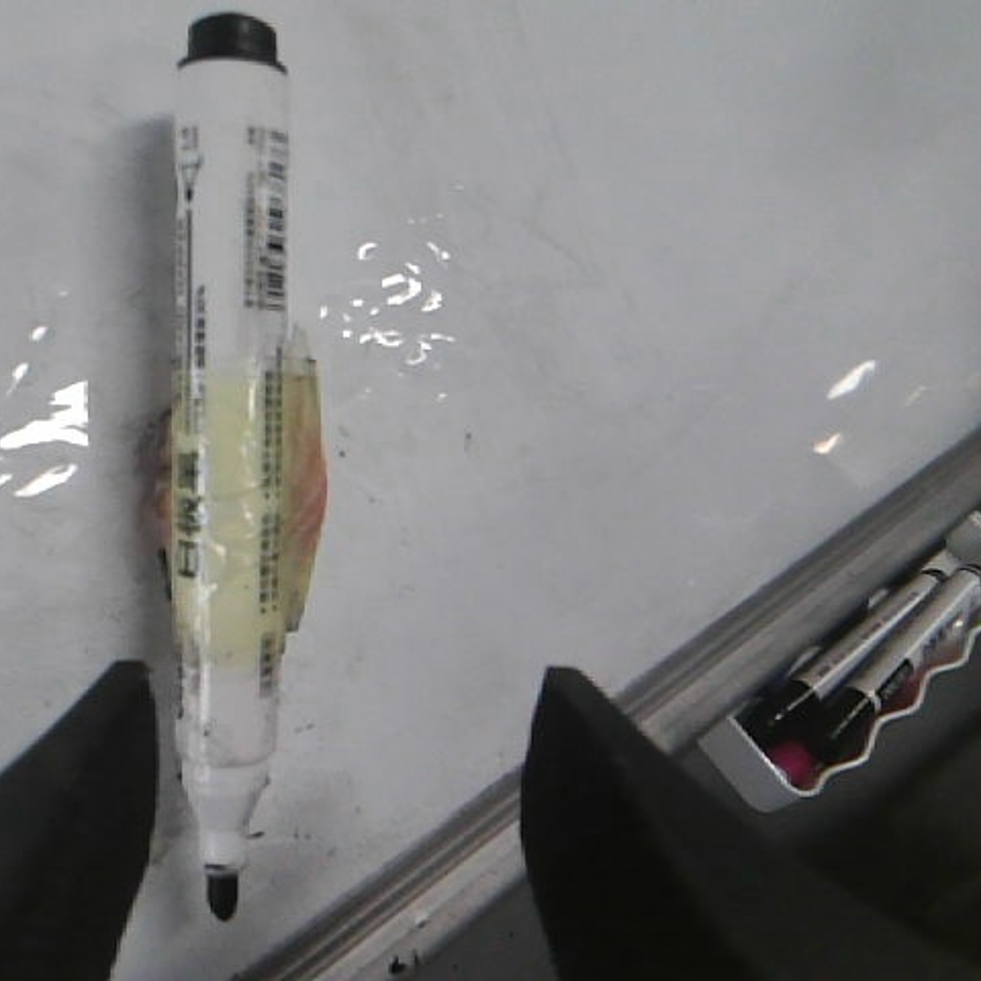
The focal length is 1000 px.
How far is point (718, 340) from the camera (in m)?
0.223
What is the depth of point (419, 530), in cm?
17.9
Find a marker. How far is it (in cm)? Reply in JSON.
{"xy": [231, 409], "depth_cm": 13.9}
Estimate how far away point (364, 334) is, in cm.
17.5
